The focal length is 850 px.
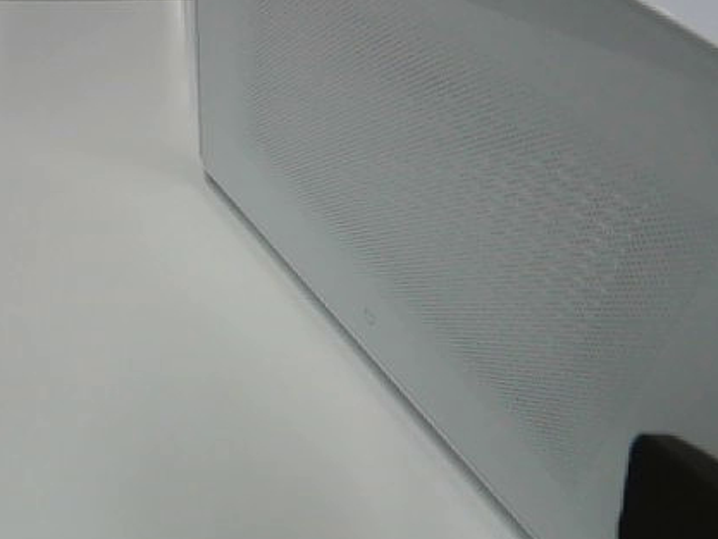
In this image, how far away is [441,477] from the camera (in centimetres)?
40.4

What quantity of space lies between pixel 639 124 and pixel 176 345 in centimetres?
26.9

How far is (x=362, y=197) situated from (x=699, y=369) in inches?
6.68

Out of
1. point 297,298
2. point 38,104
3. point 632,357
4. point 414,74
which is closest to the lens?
point 632,357

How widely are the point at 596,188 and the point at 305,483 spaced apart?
7.78 inches

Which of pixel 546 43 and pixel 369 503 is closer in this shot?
pixel 546 43

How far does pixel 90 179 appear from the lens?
20.59 inches

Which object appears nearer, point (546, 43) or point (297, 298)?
point (546, 43)

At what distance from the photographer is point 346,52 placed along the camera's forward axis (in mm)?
359

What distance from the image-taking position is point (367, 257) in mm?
408

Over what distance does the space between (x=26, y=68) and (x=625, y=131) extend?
0.47 metres

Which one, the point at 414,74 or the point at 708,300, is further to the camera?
the point at 414,74

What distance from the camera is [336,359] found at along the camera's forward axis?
0.45 m

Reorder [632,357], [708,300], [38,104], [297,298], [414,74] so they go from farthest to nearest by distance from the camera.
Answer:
[38,104] → [297,298] → [414,74] → [632,357] → [708,300]

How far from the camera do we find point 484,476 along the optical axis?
1.315 ft

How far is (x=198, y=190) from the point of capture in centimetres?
52.5

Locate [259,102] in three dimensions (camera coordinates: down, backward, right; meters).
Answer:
(-0.086, -0.437, -0.052)

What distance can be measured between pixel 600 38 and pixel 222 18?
23.3cm

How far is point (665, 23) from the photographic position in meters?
0.24

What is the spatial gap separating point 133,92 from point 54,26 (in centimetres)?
10.6

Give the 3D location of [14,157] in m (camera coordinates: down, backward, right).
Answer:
(-0.072, -0.531, -0.220)

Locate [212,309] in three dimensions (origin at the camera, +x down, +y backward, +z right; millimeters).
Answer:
(22, -461, -80)

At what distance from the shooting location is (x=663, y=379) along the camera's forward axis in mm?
287
